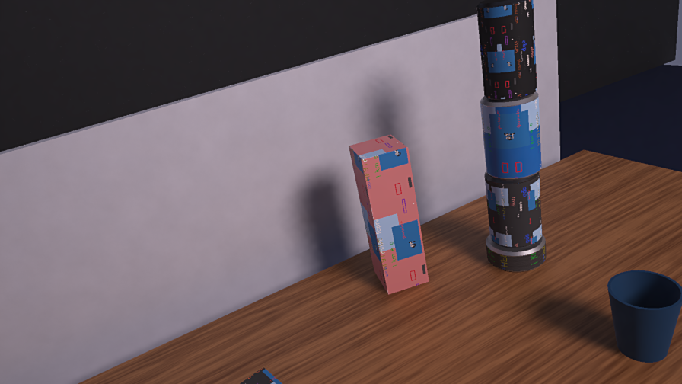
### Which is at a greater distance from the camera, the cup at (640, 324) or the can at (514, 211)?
can

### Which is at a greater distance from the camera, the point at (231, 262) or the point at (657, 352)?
point at (231, 262)

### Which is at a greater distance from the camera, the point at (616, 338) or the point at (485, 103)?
point at (485, 103)

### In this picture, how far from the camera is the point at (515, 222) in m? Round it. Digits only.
0.70

